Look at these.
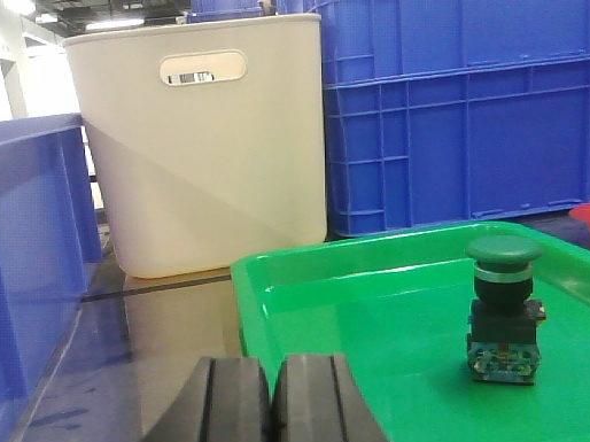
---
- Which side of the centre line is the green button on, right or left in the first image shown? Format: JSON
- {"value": "right"}
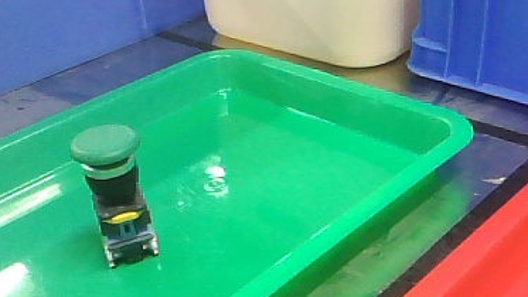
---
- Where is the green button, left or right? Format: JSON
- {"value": "left"}
